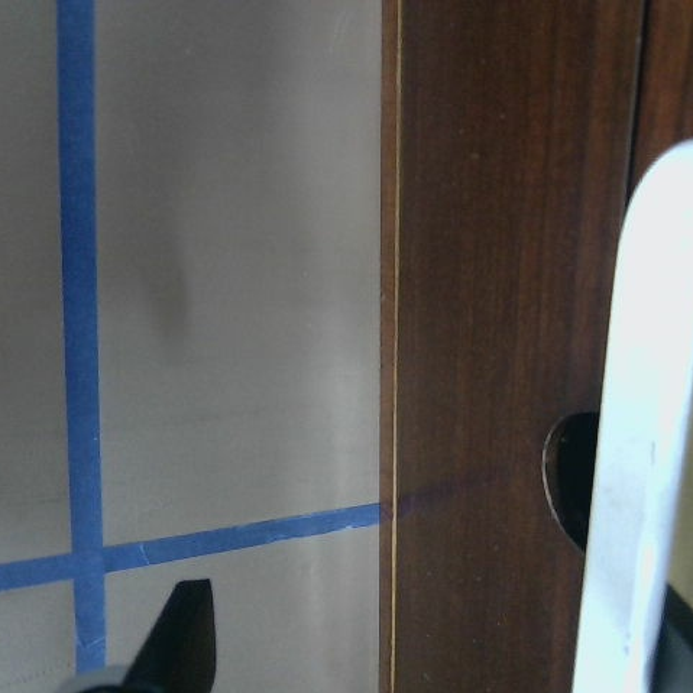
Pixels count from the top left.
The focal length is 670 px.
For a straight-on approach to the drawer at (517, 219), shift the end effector 3.1 cm right and 9.0 cm up.
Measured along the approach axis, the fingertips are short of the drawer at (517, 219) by 3.7 cm.
